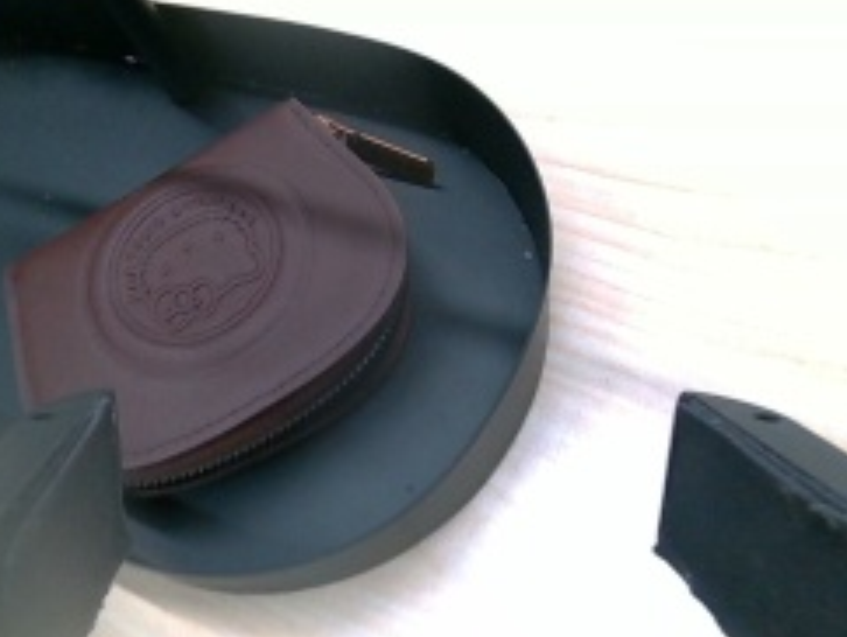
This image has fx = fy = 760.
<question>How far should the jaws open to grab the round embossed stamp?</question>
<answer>46 millimetres</answer>
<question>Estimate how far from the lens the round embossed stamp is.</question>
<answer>Around 189 millimetres.</answer>
